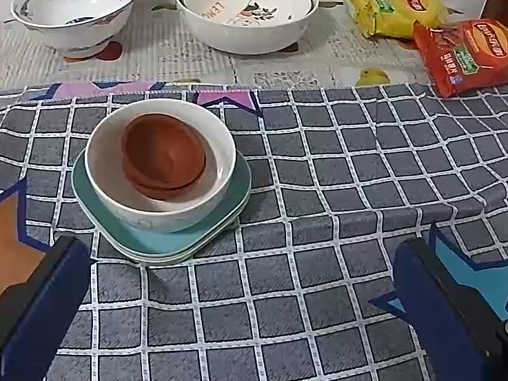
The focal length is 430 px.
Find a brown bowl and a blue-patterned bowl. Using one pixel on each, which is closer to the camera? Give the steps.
Brown bowl: pixel (163, 156), depth ≈ 35.9 cm
Blue-patterned bowl: pixel (77, 7), depth ≈ 58.7 cm
Comparison: 35.9 < 58.7
Closer to the camera: brown bowl
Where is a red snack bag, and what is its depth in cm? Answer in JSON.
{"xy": [473, 56], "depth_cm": 52.0}
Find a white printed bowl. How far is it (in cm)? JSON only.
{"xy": [247, 7], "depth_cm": 63.0}
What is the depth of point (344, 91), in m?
0.512
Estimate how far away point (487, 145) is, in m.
0.459
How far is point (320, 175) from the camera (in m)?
0.424
